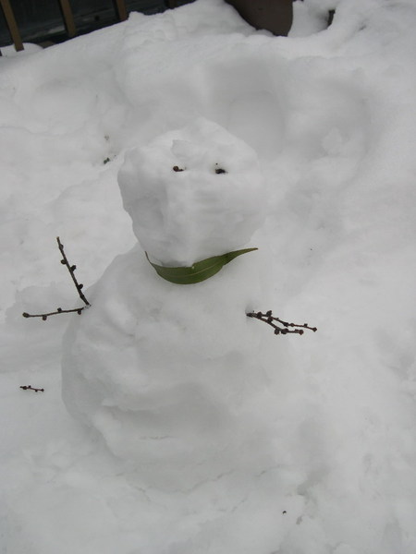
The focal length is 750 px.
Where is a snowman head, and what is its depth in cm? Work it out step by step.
Location: (192, 193)
Edge pixels: (131, 217), (259, 167)
Size in pixels = sqrt((259 - 131)^2 + (217 - 167)^2) = 137 px
Actual size ≈ 12.7 cm
Distance from the camera = focal length * actual size / size in pixels = 750 * 12.7 / 137 = 69.5 cm
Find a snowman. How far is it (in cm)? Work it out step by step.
Location: (177, 327)
Edge pixels: (163, 487), (199, 119)
Size in pixels = sqrt((199 - 163)^2 + (487 - 119)^2) = 370 px
Actual size ≈ 37.1 cm
Distance from the camera = focal length * actual size / size in pixels = 750 * 37.1 / 370 = 75.2 cm
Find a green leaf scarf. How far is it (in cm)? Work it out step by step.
Location: (197, 268)
Edge pixels: (161, 276), (256, 249)
Size in pixels = sqrt((256 - 161)^2 + (276 - 249)^2) = 99 px
Actual size ≈ 9.5 cm
Distance from the camera = focal length * actual size / size in pixels = 750 * 9.5 / 99 = 72.0 cm
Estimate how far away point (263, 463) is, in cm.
81.0
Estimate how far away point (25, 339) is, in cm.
97.2
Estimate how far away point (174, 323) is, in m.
0.74
